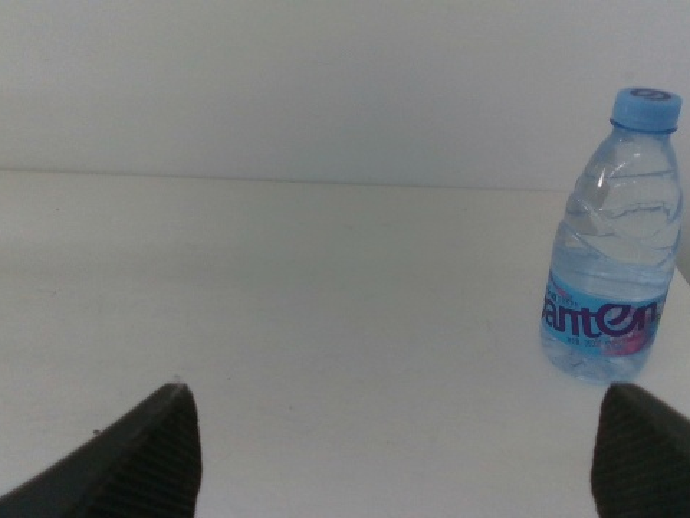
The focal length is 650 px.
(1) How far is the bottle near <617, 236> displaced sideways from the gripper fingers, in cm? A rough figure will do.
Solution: Right 13 cm.
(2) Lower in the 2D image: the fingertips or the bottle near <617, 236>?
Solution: The fingertips.
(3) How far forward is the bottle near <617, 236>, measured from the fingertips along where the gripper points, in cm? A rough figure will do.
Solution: 23 cm.
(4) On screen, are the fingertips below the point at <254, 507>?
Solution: No.
